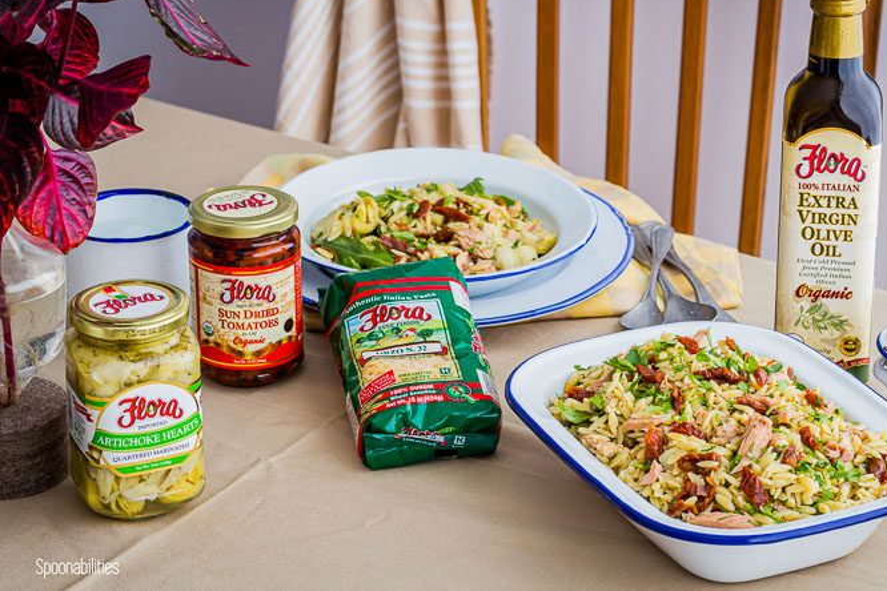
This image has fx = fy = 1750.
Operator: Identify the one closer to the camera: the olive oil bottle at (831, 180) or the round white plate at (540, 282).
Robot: the olive oil bottle
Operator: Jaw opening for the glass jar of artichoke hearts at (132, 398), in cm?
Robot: 7.5 centimetres
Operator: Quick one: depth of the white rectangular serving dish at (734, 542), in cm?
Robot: 94.3 centimetres
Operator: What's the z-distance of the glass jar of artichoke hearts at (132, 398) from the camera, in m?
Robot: 0.989 metres
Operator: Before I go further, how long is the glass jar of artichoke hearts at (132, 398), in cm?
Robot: 13.4 centimetres
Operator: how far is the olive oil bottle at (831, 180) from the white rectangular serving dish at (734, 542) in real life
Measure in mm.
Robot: 268 millimetres
